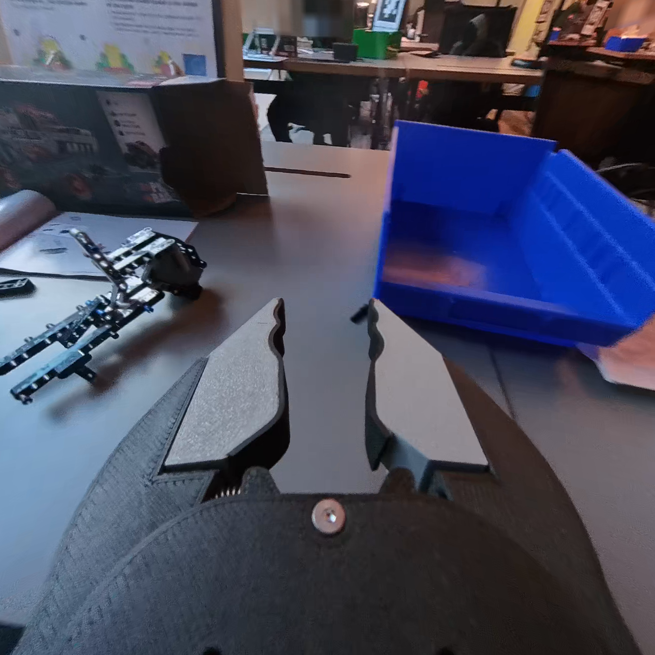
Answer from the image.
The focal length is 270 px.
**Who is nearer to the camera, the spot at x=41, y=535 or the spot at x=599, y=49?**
Going with the spot at x=41, y=535.

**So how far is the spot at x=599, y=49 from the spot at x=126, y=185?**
It's about 5140 mm.

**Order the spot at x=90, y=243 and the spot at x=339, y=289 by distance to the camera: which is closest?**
Should be the spot at x=90, y=243.

